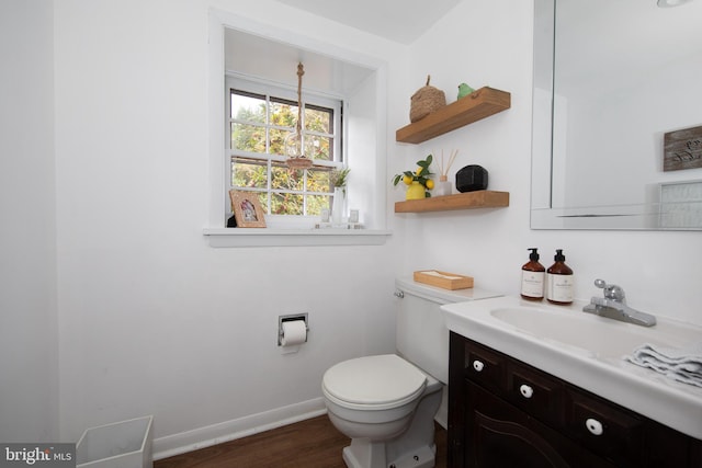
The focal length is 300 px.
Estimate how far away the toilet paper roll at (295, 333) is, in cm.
159.1
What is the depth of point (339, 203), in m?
2.043
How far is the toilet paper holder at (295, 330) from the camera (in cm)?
165.3
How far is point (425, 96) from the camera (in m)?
1.615
